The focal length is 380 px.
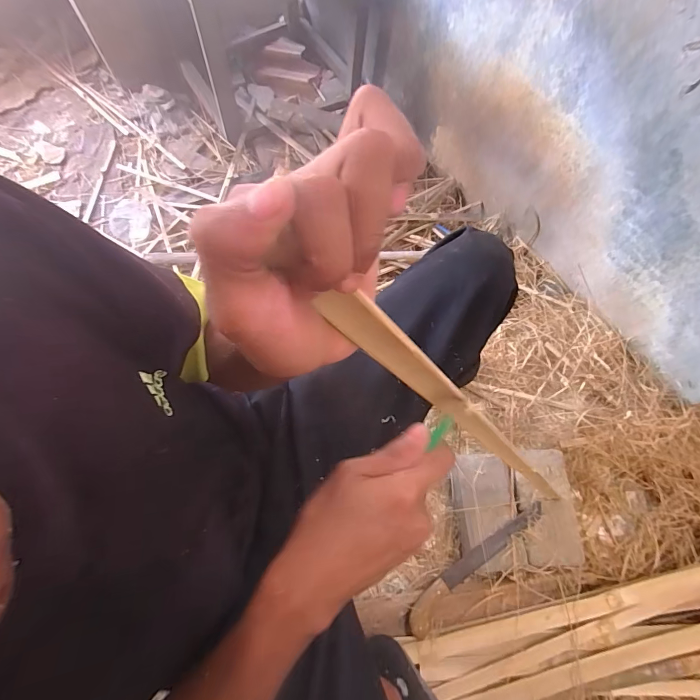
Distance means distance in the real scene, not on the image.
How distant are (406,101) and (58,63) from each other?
1.263 metres

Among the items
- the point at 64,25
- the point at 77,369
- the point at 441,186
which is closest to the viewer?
the point at 77,369

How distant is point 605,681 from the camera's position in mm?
643

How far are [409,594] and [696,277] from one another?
0.774 metres

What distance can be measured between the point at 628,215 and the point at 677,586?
0.667 meters

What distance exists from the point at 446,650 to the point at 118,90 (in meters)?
1.772

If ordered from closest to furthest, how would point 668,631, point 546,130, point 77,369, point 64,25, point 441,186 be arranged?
point 77,369
point 668,631
point 546,130
point 441,186
point 64,25

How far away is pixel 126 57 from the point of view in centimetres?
123.2

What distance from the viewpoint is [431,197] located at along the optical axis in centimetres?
108.9

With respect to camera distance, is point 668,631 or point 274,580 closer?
point 274,580

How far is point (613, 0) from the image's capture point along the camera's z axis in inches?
22.48

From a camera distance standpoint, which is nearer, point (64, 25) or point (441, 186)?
point (441, 186)

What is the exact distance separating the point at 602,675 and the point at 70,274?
915 mm

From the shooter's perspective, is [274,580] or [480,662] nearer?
[274,580]

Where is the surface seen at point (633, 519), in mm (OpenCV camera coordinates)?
(586, 351, 788)

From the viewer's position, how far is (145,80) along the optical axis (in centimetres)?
128.2

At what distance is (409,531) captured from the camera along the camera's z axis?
238 mm

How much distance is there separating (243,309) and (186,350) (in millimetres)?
218

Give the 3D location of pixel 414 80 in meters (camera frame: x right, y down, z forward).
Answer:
(0.175, -0.726, 1.028)

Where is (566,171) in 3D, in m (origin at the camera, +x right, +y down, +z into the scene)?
(0.446, -0.367, 0.786)

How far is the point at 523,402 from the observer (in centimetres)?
86.9

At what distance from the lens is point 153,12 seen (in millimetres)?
1096

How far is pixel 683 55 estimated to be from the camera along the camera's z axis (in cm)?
54.0
